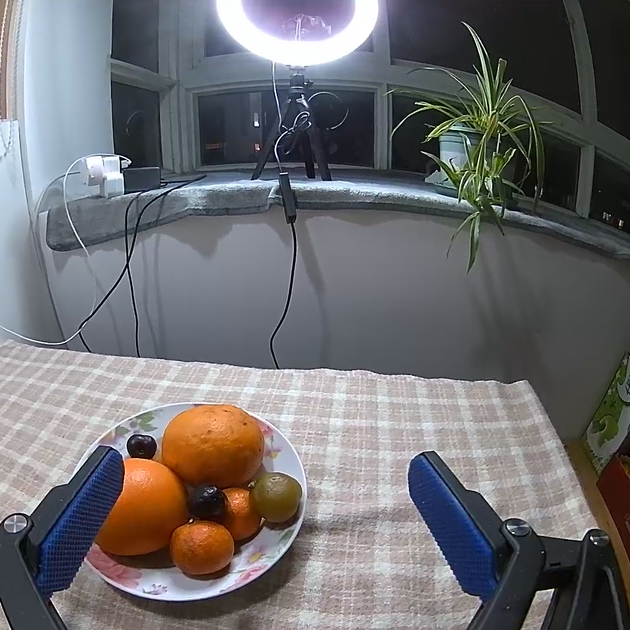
the green-brown fruit @ x=276, y=495 measured width:
32 mm
